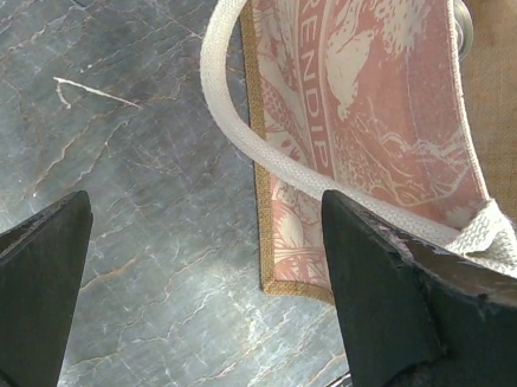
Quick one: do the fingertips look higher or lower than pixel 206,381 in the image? higher
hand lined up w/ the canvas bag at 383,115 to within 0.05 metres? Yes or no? no
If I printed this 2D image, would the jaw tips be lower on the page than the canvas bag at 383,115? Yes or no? yes
